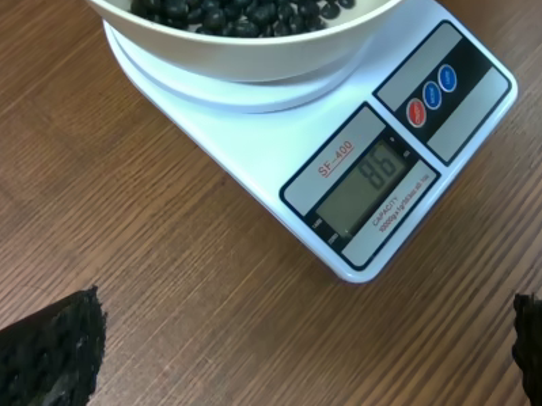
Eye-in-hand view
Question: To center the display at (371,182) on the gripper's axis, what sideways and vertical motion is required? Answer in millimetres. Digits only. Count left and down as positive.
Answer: -27, 34

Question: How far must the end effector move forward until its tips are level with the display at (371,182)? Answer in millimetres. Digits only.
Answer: 125

